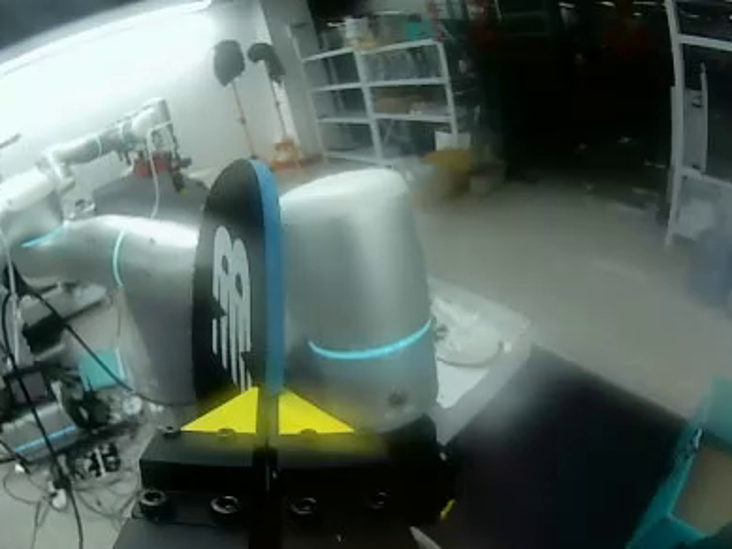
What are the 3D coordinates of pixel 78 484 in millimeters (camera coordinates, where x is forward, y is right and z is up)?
(1307, -1260, -1042)

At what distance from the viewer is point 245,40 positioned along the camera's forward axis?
4.049 m

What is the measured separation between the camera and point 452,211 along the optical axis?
3.344 meters

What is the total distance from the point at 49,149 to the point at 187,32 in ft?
11.758

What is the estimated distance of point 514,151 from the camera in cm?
379.6

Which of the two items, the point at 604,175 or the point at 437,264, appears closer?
the point at 437,264

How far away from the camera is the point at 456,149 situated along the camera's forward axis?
338.9 cm

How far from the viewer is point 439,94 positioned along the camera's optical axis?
3.450 meters

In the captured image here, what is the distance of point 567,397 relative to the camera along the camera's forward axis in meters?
0.684

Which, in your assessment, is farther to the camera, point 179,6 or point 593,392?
point 179,6

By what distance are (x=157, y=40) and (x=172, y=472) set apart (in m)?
4.758

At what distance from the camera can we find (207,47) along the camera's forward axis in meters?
3.794

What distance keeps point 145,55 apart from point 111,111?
29.74 inches

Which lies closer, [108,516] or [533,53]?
[108,516]

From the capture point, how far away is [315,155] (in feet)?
16.780

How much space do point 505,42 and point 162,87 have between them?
3.755 metres

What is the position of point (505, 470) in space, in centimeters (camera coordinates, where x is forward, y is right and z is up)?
(58.5, 25.1, -32.7)

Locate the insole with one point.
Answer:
[245, 299]
